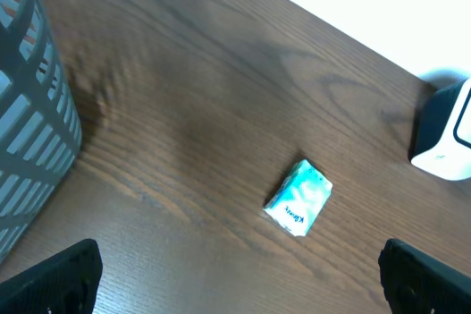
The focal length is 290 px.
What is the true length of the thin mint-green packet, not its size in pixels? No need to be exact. Maybe 8 centimetres.
